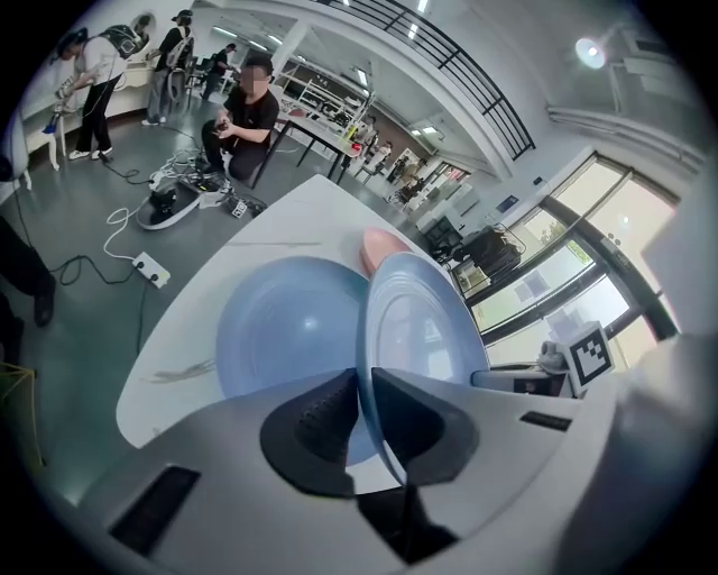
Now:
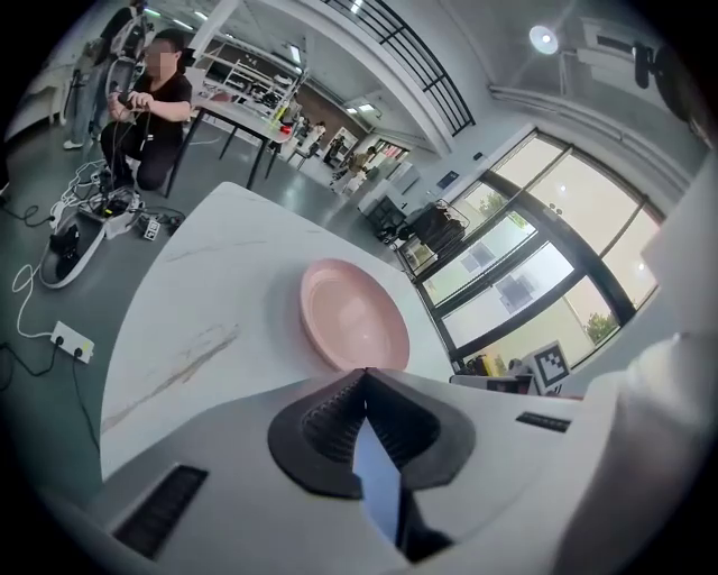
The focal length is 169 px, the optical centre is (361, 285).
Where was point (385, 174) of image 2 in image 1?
[445, 195]
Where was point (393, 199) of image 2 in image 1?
[451, 220]
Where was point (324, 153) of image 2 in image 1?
[389, 172]
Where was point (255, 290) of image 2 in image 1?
[336, 231]
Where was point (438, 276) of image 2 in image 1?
[488, 302]
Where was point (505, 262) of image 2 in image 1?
[559, 294]
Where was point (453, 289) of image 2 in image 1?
[503, 317]
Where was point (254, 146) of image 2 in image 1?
[326, 159]
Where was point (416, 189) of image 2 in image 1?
[475, 211]
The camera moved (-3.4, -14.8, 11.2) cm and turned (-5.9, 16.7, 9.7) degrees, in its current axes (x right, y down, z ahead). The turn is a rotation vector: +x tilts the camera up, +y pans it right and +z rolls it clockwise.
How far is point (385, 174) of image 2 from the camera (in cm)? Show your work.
Same point in image 1: (445, 195)
Lens distortion: too large to triangulate
Estimated depth ≈ 393.9 cm
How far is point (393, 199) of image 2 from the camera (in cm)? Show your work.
Same point in image 1: (451, 220)
Lens distortion: too large to triangulate
Estimated depth ≈ 376.7 cm
